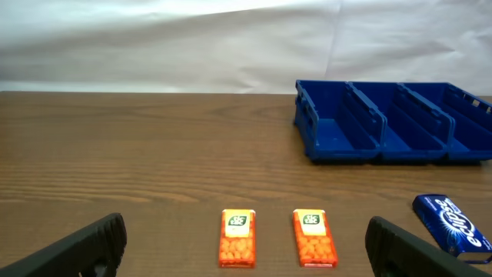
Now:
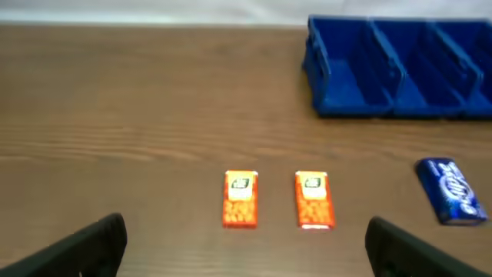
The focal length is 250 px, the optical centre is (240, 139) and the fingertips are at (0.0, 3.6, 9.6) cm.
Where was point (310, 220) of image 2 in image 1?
[311, 257]
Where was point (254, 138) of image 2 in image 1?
[251, 181]
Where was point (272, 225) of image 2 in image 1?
[272, 265]
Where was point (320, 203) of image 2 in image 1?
[321, 239]
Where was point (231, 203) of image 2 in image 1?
[228, 241]
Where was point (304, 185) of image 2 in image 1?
[302, 221]
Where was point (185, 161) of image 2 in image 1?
[182, 203]
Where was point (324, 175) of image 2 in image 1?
[322, 212]
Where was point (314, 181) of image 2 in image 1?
[313, 218]
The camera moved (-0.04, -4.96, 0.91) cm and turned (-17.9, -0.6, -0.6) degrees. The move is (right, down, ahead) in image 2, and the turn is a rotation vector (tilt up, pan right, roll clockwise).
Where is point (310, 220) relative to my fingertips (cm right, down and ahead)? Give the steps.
In image 1: (311, 257)
Lens distortion: small
Without the rotation = (311, 257) rotated by (17.9, 0.6, 0.6) degrees = (307, 172)
Parallax in y = 172 - 220 = -48 px
Pixels from centre = 172 - 139 = 33 px
Depth = (focal length * move down - pixels from centre * move ahead) / parallax = (250 * (-4.96) - 33 * 0.91) / (-48) = (-1240 - 30.03) / (-48) = -1270.03 / (-48) = 26.5 cm
Right of the camera = (x - centre x) * depth / focal length = (310 - 240) * 26.5 / 250 = 7.4 cm
Down from the camera = (y - centre y) * depth / focal length = (220 - 139) * 26.5 / 250 = 8.6 cm
From the fingertips = (right, down, depth) - fingertips = (7.4, 8.6, 26.5) - (0.0, 3.6, 9.6) = (7.4, 5.0, 16.9) cm
Between the fingers? no
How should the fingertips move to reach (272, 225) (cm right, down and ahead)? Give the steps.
In image 1: (272, 265)
Lens distortion: small
Without the rotation = (272, 265) rotated by (17.9, 0.6, 0.6) degrees = (271, 178)
Parallax in y = 178 - 225 = -47 px
Pixels from centre = 178 - 139 = 39 px
Depth = (focal length * move down - pixels from centre * move ahead) / parallax = (250 * (-4.96) - 39 * 0.91) / (-47) = (-1240 - 35.49) / (-47) = -1275.49 / (-47) = 27.1 cm
Right of the camera = (x - centre x) * depth / focal length = (272 - 240) * 27.1 / 250 = 3.5 cm
Down from the camera = (y - centre y) * depth / focal length = (225 - 139) * 27.1 / 250 = 9.3 cm
From the fingertips = (right, down, depth) - fingertips = (3.5, 9.3, 27.1) - (0.0, 3.6, 9.6) = (3.5, 5.7, 17.5) cm
Between the fingers? no
